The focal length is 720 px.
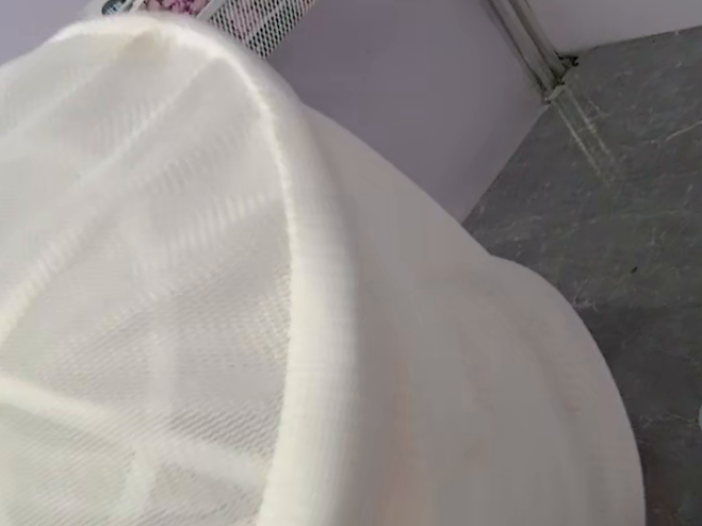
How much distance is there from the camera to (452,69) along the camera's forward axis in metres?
0.86

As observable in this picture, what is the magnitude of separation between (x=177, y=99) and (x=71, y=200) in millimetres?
25

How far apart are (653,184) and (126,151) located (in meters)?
0.59

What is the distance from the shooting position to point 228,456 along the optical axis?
0.335ft

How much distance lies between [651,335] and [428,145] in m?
0.39

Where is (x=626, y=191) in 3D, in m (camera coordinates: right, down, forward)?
(0.234, -0.054, 0.646)

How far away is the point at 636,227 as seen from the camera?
60.8cm

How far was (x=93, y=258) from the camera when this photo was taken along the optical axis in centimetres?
11.5

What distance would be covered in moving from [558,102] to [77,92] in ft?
2.49

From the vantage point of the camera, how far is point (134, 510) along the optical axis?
0.11 m

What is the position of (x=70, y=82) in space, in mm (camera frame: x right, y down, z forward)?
(-51, -30, 129)

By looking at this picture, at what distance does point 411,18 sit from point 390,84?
0.07 metres

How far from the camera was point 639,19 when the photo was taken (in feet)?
2.53

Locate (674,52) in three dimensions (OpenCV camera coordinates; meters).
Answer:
(0.310, -0.185, 0.744)

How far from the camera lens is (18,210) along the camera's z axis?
0.411 feet

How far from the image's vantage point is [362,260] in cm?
10.3

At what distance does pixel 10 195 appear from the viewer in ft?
0.42
